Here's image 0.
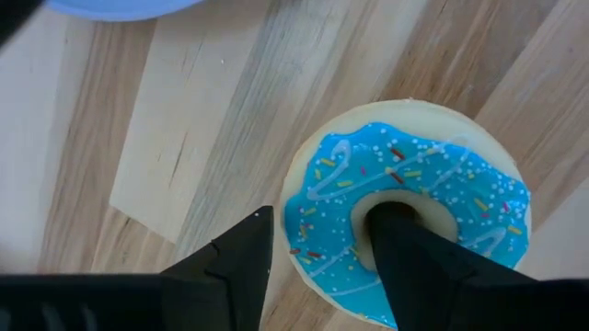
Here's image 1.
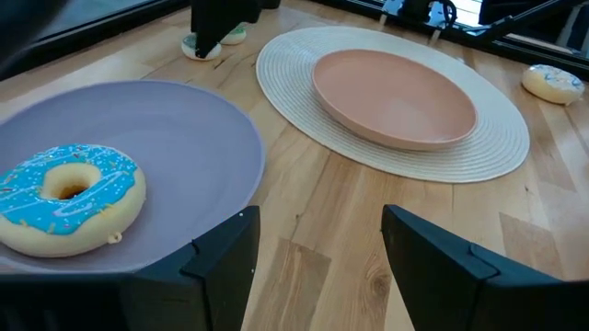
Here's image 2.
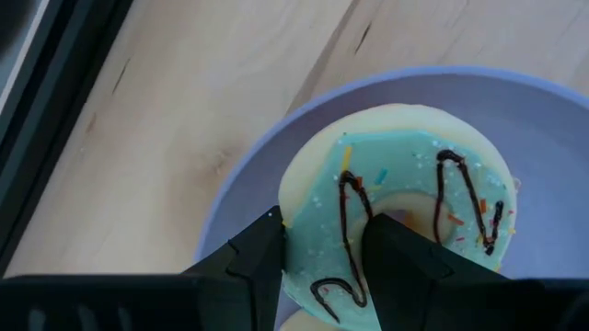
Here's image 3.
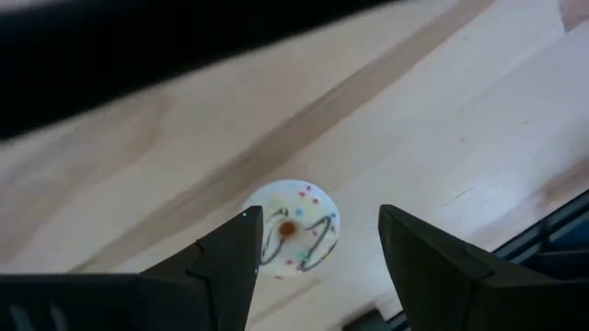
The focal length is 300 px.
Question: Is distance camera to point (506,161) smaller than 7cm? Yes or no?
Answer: No.

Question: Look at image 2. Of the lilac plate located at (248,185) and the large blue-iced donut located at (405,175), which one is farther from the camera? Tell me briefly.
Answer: The more distant is the lilac plate.

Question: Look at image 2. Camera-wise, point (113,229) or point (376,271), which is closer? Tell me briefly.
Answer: Point (376,271) is closer.

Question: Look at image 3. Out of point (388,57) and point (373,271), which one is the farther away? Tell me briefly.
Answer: That's point (373,271).

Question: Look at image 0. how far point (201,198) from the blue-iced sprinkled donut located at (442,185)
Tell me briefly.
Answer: Around 10.4cm, point to point.

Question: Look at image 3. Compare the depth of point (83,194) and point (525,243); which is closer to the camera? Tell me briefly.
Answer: Going with point (83,194).

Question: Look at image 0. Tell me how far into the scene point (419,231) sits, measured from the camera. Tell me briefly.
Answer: It's roughly 8.2cm from the lens.

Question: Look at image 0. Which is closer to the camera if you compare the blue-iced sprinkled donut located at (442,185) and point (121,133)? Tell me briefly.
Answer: The blue-iced sprinkled donut located at (442,185) is closer.

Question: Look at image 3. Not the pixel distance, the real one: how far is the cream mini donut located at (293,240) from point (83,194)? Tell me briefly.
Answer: Straight line: 9.7cm.

